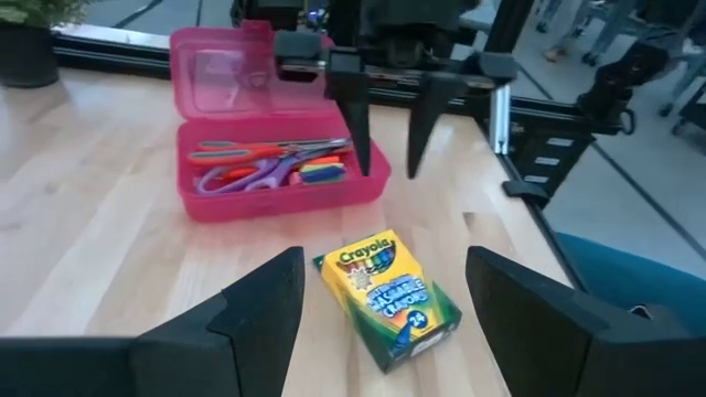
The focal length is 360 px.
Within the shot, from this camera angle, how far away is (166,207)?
1.145ft

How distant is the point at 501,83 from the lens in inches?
10.97

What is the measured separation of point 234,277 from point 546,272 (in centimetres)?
30.4

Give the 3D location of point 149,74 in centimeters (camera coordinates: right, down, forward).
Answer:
(-31.4, -19.4, 53.8)

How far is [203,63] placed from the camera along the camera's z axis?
17.52 inches

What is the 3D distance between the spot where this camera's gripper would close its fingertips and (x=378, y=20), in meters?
0.189

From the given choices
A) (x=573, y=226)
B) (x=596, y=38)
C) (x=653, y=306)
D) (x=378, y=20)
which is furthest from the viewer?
(x=596, y=38)

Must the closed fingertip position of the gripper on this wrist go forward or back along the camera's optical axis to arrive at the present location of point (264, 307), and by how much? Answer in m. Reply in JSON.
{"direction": "back", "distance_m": 0.037}

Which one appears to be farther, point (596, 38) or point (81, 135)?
point (596, 38)

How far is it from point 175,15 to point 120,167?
3399mm

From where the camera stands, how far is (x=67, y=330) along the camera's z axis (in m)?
0.248

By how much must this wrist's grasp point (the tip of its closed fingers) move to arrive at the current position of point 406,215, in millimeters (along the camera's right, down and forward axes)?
(46, -4, 286)

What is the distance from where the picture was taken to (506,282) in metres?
0.084

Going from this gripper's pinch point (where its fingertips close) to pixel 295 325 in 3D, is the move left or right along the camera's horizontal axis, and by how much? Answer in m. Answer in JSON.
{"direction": "left", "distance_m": 0.026}

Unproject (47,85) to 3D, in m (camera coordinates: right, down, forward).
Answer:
(-0.417, -0.157, 0.478)

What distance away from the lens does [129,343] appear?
0.037 meters

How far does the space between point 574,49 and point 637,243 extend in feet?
10.178

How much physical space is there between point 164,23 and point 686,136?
14.404ft

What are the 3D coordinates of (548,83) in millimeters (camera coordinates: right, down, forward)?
(1742, -1070, 3198)

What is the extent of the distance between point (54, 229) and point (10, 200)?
0.063 meters

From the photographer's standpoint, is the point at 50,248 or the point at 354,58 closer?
the point at 354,58

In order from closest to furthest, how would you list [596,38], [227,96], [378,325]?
1. [378,325]
2. [227,96]
3. [596,38]

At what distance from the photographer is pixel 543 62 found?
3.633 m

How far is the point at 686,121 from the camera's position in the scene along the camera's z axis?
2852mm

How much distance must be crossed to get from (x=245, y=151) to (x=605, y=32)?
4.542 meters

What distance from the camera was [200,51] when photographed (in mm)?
449

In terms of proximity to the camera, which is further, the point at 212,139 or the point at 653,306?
the point at 212,139
